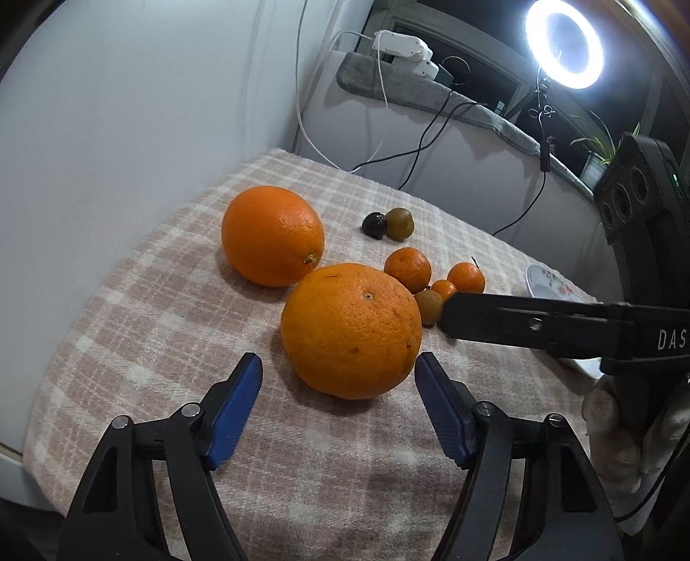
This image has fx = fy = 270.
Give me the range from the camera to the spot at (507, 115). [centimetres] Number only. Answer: 43.8
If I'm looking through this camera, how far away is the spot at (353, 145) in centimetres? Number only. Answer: 48.9
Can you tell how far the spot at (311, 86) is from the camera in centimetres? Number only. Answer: 41.1
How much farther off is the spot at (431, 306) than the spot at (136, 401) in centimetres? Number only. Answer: 9.3
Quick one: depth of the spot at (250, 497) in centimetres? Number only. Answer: 8.6
